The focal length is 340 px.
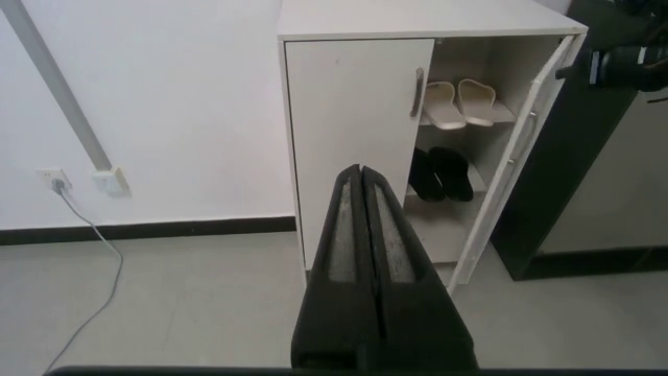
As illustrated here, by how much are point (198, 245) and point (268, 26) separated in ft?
2.20

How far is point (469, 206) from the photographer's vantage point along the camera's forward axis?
879 mm

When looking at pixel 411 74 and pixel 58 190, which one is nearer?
pixel 411 74

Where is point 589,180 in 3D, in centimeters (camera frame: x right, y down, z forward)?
(52.6, -2.6, 69.7)

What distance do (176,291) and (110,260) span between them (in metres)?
0.25

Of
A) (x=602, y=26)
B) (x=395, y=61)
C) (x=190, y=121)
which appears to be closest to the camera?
(x=395, y=61)

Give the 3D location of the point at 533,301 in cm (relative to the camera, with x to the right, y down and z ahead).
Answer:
(54.8, 29.3, 92.5)

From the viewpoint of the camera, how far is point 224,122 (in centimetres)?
81.9

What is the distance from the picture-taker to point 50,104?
2.509 feet

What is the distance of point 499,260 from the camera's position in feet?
3.29

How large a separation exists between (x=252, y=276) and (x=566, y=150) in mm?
827

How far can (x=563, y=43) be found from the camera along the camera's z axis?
507 millimetres

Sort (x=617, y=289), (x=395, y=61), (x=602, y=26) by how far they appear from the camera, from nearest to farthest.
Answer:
(x=395, y=61) < (x=602, y=26) < (x=617, y=289)

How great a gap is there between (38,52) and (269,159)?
0.51 meters

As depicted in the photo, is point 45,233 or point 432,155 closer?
point 432,155

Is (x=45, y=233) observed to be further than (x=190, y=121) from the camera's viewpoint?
Yes

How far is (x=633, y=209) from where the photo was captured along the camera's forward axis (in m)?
0.80

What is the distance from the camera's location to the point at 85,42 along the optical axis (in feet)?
2.24

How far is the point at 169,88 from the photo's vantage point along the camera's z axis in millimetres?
755

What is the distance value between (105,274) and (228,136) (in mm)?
553

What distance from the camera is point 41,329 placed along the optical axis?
865mm

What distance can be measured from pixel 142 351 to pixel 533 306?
1.00 metres

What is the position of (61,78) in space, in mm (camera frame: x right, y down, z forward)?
(-570, -241, 724)
